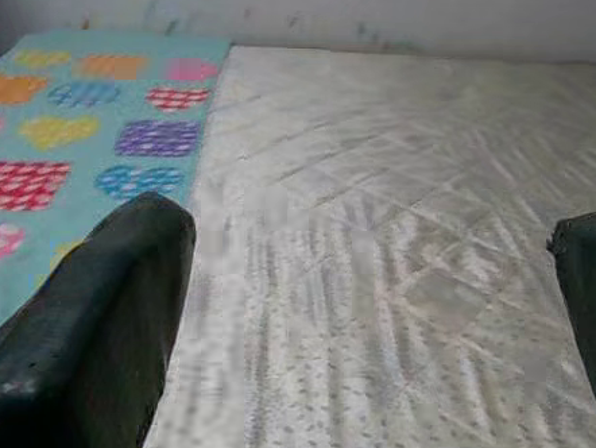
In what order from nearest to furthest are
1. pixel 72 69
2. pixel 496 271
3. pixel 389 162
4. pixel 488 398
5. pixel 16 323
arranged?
pixel 16 323 → pixel 488 398 → pixel 496 271 → pixel 389 162 → pixel 72 69

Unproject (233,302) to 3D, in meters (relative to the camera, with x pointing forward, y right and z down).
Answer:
(0.641, -0.073, 0.091)

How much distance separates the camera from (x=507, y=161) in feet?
3.206

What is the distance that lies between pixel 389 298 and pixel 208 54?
91.3 cm

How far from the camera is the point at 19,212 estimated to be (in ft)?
2.522

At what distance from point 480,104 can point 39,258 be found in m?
0.944

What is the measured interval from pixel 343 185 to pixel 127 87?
55.1 centimetres

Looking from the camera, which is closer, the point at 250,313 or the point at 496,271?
the point at 250,313

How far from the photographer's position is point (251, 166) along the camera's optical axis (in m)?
0.909

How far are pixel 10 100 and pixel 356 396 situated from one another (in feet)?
2.877

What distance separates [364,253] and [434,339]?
16.6cm

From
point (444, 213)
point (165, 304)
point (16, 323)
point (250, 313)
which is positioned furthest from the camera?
point (444, 213)

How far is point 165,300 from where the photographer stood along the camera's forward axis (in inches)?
3.50

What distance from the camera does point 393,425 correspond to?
0.511 meters

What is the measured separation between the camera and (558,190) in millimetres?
896

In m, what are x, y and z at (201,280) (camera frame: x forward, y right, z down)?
(0.672, -0.115, 0.067)

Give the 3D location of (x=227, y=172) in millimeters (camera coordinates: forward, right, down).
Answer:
(892, -113, -83)

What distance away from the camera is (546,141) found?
106.5 centimetres

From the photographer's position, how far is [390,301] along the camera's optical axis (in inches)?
25.66

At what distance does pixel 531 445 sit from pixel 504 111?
0.861m

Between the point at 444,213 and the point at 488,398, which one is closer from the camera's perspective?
the point at 488,398

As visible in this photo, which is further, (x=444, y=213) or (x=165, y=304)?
(x=444, y=213)

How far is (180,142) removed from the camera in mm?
966
